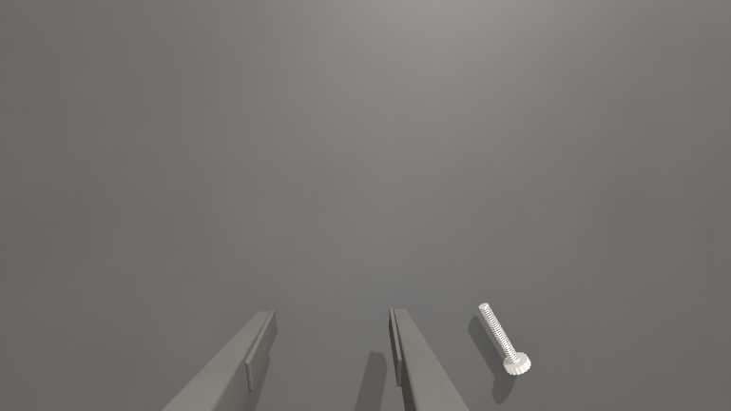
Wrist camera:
What's the end-effector-frame vertical offset between the gripper's line and the spot at <370, 199>?
A: down 0.060 m
B: up 0.060 m
Answer: B
How far laterally do the gripper fingers have to travel to be aligned with the bolt?
A: left 0.102 m
B: right 0.102 m
Answer: B
fingertips to the spot at <97, 34> under 0.12 m?
A: Yes
B: No
Answer: B
What's the left/right, up/down, in/out move that gets the jaws onto the spot at <73, 117>?
A: left 0.145 m, down 0.106 m, forward 0.038 m
B: right 0.145 m, down 0.106 m, forward 0.038 m
C: left 0.145 m, up 0.106 m, forward 0.038 m
D: right 0.145 m, up 0.106 m, forward 0.038 m
Answer: C
